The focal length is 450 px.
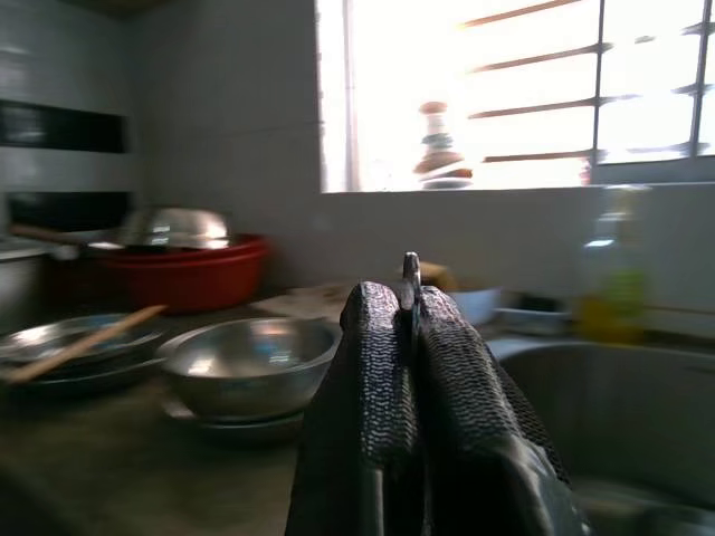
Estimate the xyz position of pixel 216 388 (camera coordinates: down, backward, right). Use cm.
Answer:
(8.9, -31.9, -10.1)

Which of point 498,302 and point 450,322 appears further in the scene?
point 498,302

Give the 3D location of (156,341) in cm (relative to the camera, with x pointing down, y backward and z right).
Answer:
(8.4, -48.4, -21.7)

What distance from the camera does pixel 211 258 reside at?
0.744 m

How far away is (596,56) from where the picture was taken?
0.875 m

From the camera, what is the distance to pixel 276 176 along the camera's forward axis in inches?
36.39

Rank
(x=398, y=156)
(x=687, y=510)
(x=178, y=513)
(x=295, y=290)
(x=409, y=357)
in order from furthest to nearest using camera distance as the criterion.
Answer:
(x=398, y=156), (x=295, y=290), (x=687, y=510), (x=178, y=513), (x=409, y=357)

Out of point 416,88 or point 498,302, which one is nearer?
point 498,302

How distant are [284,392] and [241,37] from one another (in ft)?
2.743

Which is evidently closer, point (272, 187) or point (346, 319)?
point (346, 319)

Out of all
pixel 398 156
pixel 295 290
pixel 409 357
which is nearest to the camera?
pixel 409 357

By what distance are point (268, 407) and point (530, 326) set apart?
0.390 m

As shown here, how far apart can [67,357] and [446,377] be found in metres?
0.446

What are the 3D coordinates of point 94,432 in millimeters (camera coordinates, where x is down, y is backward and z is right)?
(142, -375, -221)

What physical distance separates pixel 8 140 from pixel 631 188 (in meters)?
1.144

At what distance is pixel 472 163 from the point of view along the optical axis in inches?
39.91

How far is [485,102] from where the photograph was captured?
107.8 cm

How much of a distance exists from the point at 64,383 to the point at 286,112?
640 mm

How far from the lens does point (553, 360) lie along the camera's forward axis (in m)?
0.550

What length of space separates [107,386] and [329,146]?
0.576m

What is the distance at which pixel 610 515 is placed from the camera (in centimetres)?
51.7

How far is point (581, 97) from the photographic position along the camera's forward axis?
3.130 feet

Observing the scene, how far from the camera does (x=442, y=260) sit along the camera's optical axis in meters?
0.746
